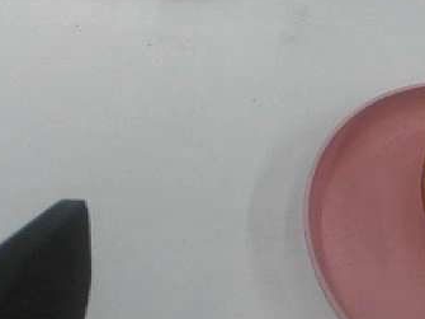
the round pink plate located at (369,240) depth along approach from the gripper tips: 0.226 metres
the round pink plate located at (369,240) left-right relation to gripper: Right
